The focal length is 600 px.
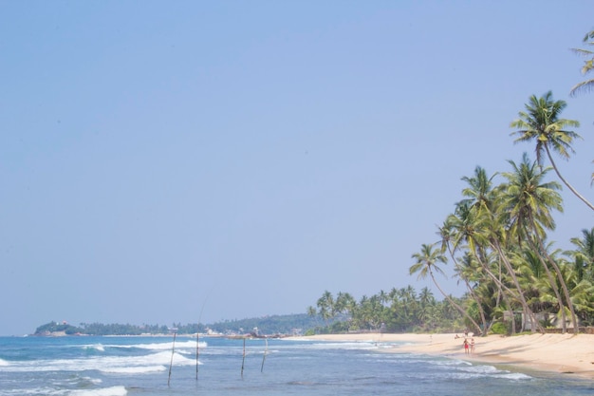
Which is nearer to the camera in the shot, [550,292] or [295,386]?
[295,386]

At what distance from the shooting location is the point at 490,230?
139 feet

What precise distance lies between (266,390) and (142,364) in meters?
21.6

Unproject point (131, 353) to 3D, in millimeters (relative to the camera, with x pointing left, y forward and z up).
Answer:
(17604, 63812, -16545)

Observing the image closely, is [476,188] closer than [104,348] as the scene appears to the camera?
Yes

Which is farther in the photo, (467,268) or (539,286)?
(467,268)

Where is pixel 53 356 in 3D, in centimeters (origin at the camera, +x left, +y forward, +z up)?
(2419, 5966, -1575)

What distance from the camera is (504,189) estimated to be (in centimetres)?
4000

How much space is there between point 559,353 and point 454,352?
15412 mm

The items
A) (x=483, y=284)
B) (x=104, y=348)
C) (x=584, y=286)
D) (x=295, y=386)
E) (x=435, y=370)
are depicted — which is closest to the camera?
(x=295, y=386)

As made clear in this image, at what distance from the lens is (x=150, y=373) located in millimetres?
34750

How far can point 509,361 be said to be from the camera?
117ft

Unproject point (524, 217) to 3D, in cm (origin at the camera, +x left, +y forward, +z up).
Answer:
(-1395, 3684, -122)

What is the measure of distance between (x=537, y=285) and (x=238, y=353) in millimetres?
32557

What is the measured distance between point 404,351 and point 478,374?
2886 centimetres

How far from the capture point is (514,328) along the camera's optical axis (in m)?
51.8

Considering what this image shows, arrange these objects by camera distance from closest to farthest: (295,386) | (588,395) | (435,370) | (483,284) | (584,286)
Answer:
(588,395), (295,386), (435,370), (584,286), (483,284)

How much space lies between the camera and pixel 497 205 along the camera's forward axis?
4388 centimetres

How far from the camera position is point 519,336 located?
46.9 metres

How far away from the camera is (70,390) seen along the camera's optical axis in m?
25.8

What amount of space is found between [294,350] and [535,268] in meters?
30.7

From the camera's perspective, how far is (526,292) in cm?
5019

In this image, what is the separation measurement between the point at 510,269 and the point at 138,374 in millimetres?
26033
